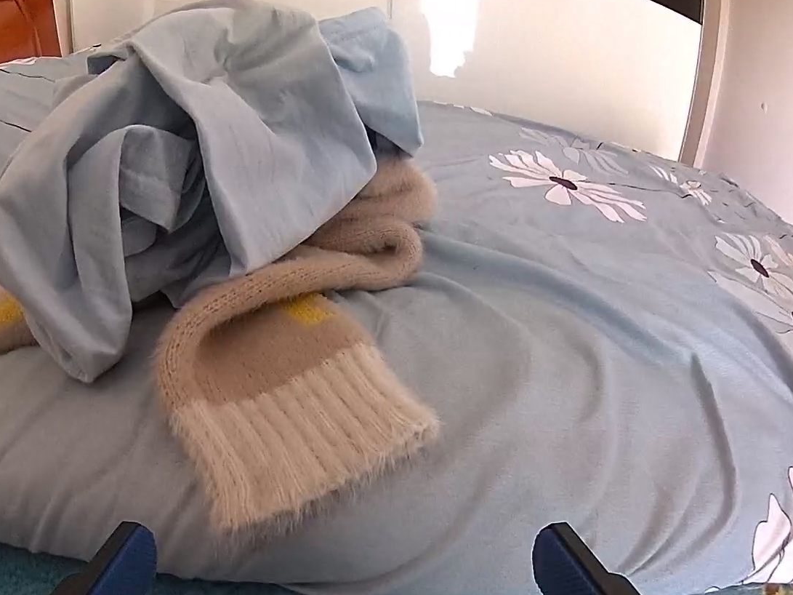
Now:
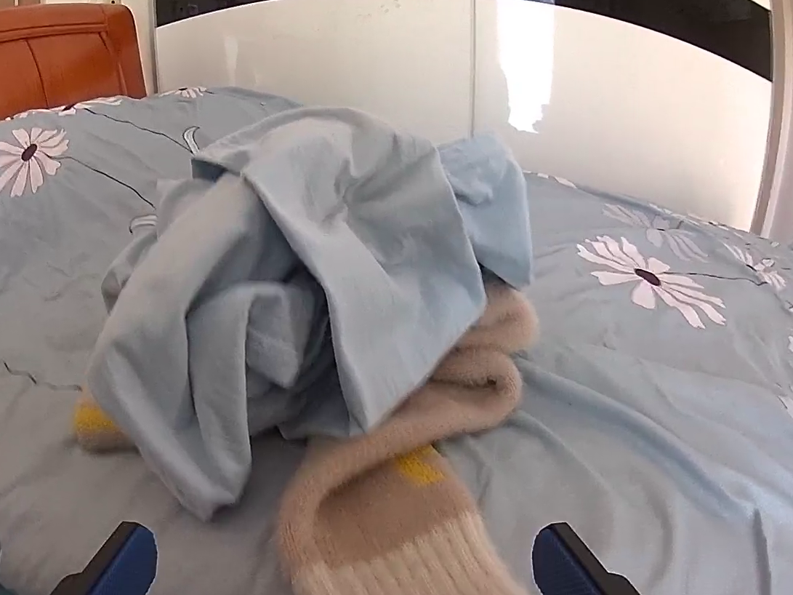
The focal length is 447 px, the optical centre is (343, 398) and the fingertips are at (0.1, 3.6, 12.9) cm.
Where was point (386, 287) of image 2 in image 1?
[264, 135]
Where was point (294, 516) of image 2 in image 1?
[171, 354]
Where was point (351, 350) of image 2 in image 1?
[226, 184]
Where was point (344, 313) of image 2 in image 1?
[215, 147]
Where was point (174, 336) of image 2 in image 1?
[54, 184]
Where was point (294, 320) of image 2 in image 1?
[169, 159]
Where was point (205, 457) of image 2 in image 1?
[85, 310]
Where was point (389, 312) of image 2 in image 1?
[269, 159]
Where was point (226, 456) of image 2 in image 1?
[105, 305]
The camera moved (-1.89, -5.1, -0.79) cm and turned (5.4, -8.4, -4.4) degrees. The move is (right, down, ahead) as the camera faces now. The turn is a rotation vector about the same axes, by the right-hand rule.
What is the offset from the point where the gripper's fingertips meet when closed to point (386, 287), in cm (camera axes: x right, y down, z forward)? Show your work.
In image 1: (264, 135)
Lens distortion: too large to triangulate
Estimated depth ≈ 18.5 cm
Right of the camera = (x - centre x) × depth / focal length = (386 - 343) × 18.5 / 447 = 1.8 cm
Down from the camera = (y - centre y) × depth / focal length = (287 - 398) × 18.5 / 447 = -4.6 cm
Offset = (right, down, depth) - fingertips = (1.8, -4.6, 18.5) - (0.1, 3.6, 12.9) = (1.7, -8.2, 5.6) cm
Would the fingertips close on that exact spot? no
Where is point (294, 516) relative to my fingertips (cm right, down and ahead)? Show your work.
In image 1: (171, 354)
Lens distortion: small
Without the rotation = (171, 354) rotated by (-5.4, 8.4, 4.4) degrees = (246, 387)
Disparity in y = 387 - 516 = -129 px
Pixels from centre = 387 - 398 = -11 px
Depth = (focal length × move down - pixels from centre × move ahead) / disparity = (447 × (-5.1) - (-11) × (-0.79)) / (-129) = (-2279.7 - 8.69) / (-129) = -2288.39 / (-129) = 17.7 cm
Right of the camera = (x - centre x) × depth / focal length = (294 - 343) × 17.7 / 447 = -1.9 cm
Down from the camera = (y - centre y) × depth / focal length = (516 - 398) × 17.7 / 447 = 4.7 cm
Offset = (right, down, depth) - fingertips = (-1.9, 4.7, 17.7) - (0.1, 3.6, 12.9) = (-2.0, 1.1, 4.8) cm
Would the fingertips close on that exact spot? no
